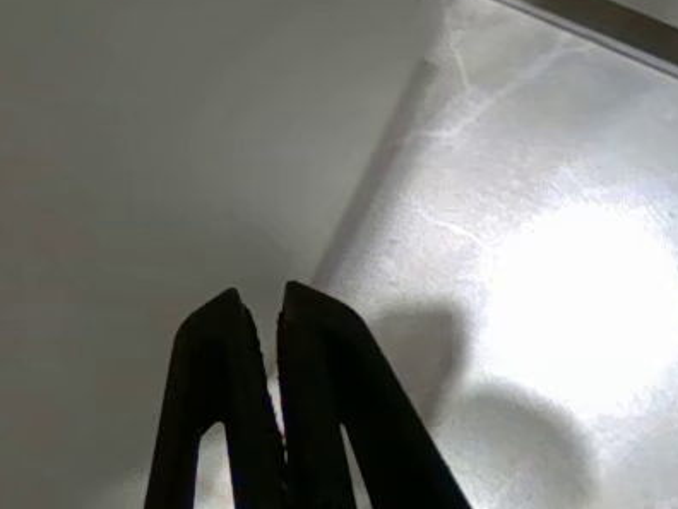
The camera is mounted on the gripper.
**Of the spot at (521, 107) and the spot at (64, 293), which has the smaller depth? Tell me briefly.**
I'd say the spot at (64, 293).

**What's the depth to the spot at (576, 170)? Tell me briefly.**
Close to 33.7 inches.

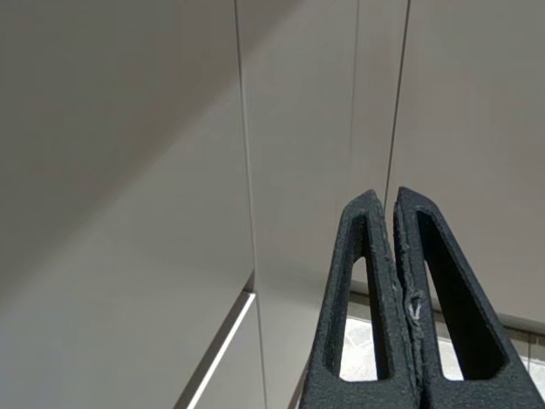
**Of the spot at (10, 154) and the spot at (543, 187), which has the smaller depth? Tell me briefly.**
I'd say the spot at (10, 154).

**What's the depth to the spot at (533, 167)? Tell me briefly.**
Close to 30.7 inches.

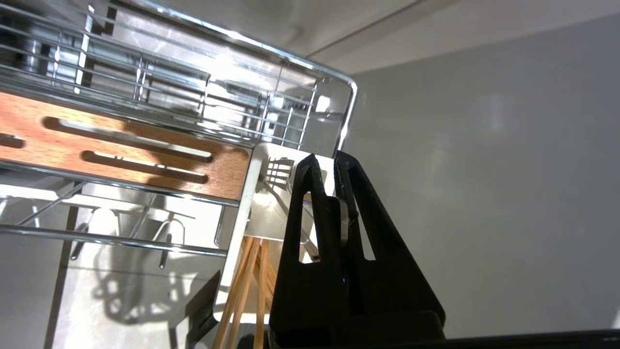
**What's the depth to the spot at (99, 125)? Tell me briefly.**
Close to 9.2 inches.

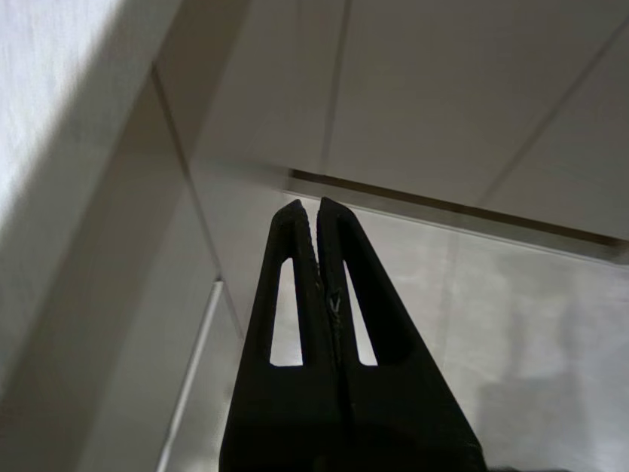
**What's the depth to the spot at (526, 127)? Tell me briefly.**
Close to 30.4 inches.

